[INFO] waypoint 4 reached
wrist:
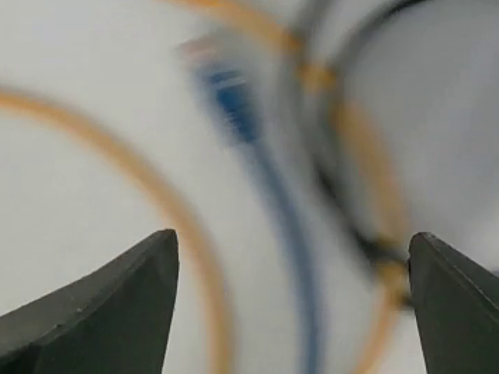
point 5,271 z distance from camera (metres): 0.273
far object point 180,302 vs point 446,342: point 180,302
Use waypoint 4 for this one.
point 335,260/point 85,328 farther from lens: point 335,260
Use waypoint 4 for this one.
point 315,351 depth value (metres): 0.234
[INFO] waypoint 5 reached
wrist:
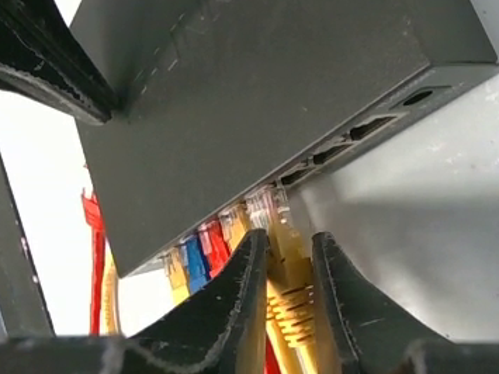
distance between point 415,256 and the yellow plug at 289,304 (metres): 0.037
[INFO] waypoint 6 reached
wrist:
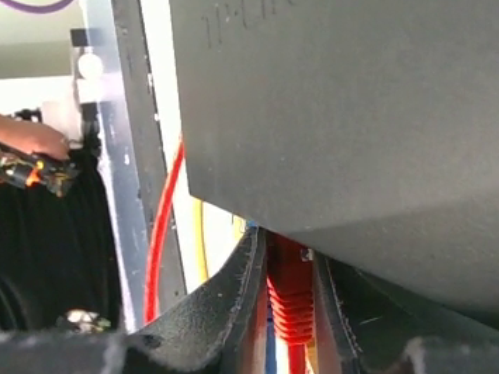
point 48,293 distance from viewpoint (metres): 0.970
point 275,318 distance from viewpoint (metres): 0.138
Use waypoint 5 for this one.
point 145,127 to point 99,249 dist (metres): 0.142
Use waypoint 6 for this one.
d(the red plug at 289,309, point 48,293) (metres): 0.918
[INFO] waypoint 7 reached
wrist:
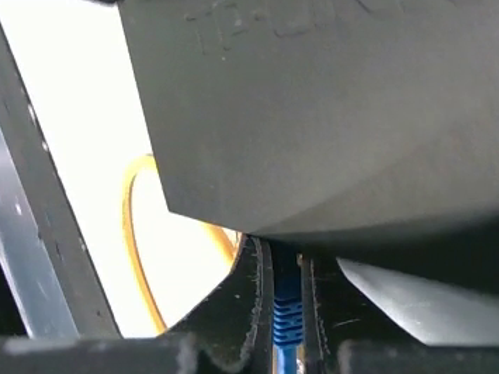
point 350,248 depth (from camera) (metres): 0.116
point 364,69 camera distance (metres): 0.100
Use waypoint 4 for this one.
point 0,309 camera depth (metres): 0.279
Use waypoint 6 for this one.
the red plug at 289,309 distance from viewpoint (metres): 0.135
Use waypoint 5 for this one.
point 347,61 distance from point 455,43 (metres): 0.021
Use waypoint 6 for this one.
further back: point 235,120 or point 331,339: point 235,120
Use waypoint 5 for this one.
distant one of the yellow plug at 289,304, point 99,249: point 99,249
